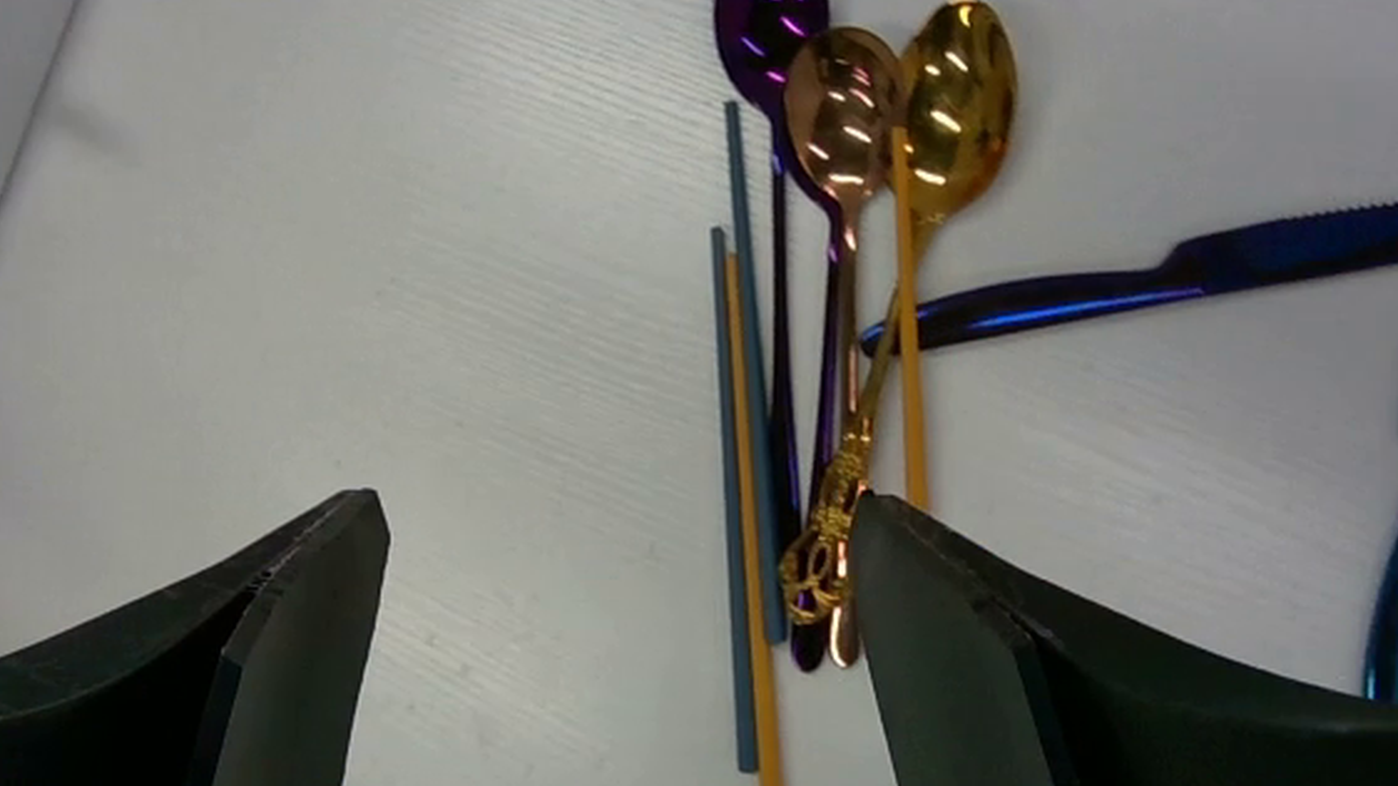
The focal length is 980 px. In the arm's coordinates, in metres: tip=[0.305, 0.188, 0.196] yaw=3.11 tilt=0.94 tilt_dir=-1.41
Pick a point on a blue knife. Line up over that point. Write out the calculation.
Blue knife: pixel (1342, 242)
Spot straight below the gripper: (763, 470)
Gap right in the picture ≈ 0.172 m
Gap up in the picture ≈ 0.067 m
Picture right, in the arm's axes = (cos(yaw), sin(yaw)) = (cos(3.11), sin(3.11)) = (-1.000, 0.032)
Picture up, in the arm's axes = (-sin(yaw), cos(yaw)) = (-0.032, -1.000)
Move = gap right · picture right + gap up · picture up = 0.172 · (-1.000, 0.032) + 0.067 · (-0.032, -1.000) = (-0.174, -0.061) m
New position = tip + move = (0.305, 0.188) + (-0.174, -0.061) = (0.131, 0.127) m
Distance to move = √((-0.174)² + (-0.061)²) = 0.184 m
Already lined up (within 0.02 m)? 0.184 ≥ 0.02, so no
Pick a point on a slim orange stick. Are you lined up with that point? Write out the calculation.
Slim orange stick: pixel (764, 710)
Spot straight below the gripper: (763, 470)
Gap right in the picture ≈ -0.001 m
Gap up in the picture ≈ -0.080 m
Picture right, in the arm's axes = (cos(yaw), sin(yaw)) = (cos(3.11), sin(3.11)) = (-1.000, 0.032)
Picture up, in the arm's axes = (-sin(yaw), cos(yaw)) = (-0.032, -1.000)
Move = gap right · picture right + gap up · picture up = -0.001 · (-1.000, 0.032) + (-0.080) · (-0.032, -1.000) = (0.004, 0.080) m
New position = tip + move = (0.305, 0.188) + (0.004, 0.080) = (0.309, 0.268) m
Distance to move = √(0.004² + 0.080²) = 0.080 m
Lined up (within 0.02 m)? 0.080 ≥ 0.02, so no
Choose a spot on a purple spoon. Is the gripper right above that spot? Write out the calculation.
Purple spoon: pixel (772, 6)
Spot straight below the gripper: (763, 470)
Gap right in the picture ≈ 0.007 m
Gap up in the picture ≈ 0.150 m
Picture right, in the arm's axes = (cos(yaw), sin(yaw)) = (cos(3.11), sin(3.11)) = (-1.000, 0.032)
Picture up, in the arm's axes = (-sin(yaw), cos(yaw)) = (-0.032, -1.000)
Move = gap right · picture right + gap up · picture up = 0.007 · (-1.000, 0.032) + 0.150 · (-0.032, -1.000) = (-0.012, -0.150) m
New position = tip + move = (0.305, 0.188) + (-0.012, -0.150) = (0.293, 0.038) m
Distance to move = √((-0.012)² + (-0.150)²) = 0.150 m
Lined up (within 0.02 m)? 0.150 ≥ 0.02, so no
